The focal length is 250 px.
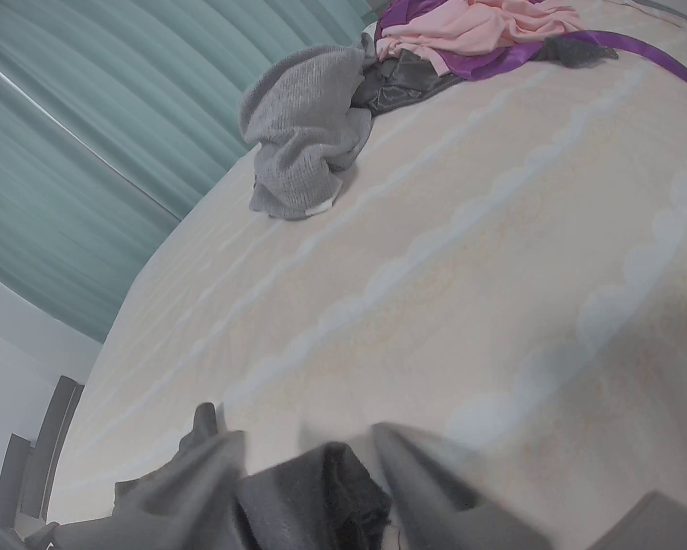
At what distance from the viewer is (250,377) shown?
134 mm

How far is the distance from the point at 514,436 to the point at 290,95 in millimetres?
285

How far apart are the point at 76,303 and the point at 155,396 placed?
240.0cm

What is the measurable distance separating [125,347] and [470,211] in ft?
1.97

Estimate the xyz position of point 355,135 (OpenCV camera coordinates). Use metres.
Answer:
(0.016, -0.149, 0.255)

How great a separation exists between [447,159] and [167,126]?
147.6 cm

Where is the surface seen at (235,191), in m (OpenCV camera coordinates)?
(-0.234, -0.192, 0.515)

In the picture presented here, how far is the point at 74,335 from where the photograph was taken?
57.80 inches

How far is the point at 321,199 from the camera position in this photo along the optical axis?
0.662 feet

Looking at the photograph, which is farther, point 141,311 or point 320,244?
point 141,311

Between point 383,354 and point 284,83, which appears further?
point 284,83

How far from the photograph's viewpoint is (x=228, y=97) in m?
1.05

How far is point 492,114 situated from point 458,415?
0.683 ft

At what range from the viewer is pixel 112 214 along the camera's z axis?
115.4 cm

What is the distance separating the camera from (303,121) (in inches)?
8.01

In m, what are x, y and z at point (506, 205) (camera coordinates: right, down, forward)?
(0.081, -0.035, 0.113)

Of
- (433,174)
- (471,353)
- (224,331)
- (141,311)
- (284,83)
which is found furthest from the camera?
(141,311)

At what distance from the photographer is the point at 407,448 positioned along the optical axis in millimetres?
65

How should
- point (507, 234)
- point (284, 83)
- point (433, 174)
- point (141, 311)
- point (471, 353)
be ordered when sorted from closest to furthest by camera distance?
point (471, 353)
point (507, 234)
point (433, 174)
point (284, 83)
point (141, 311)

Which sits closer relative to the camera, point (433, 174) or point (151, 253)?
point (433, 174)

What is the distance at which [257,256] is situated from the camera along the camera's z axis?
0.23m

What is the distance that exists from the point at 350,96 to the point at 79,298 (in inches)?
97.49

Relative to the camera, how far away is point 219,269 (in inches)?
10.69
